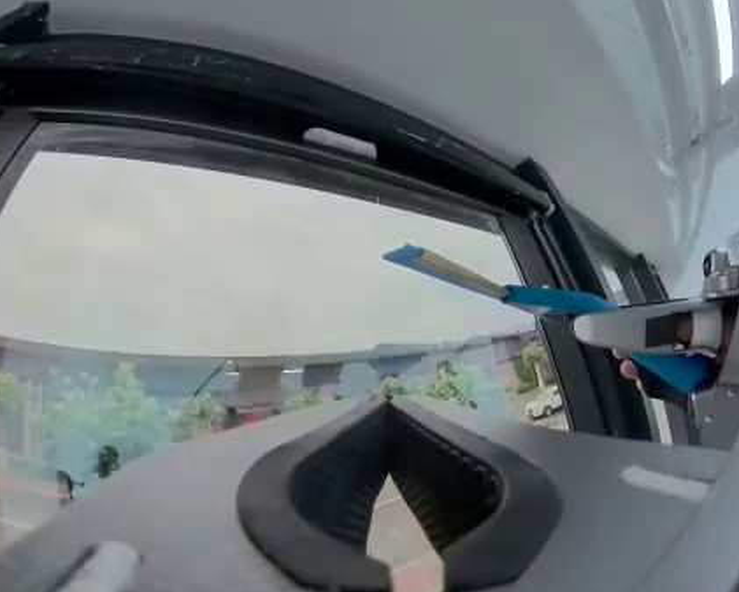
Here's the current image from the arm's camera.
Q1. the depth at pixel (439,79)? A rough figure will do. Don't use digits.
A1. twelve inches

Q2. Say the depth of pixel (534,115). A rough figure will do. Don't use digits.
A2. fifteen inches

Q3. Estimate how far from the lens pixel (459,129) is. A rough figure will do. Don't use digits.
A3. sixteen inches

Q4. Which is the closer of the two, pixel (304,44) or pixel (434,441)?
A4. pixel (434,441)

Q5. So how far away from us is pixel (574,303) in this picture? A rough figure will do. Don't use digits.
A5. seven inches

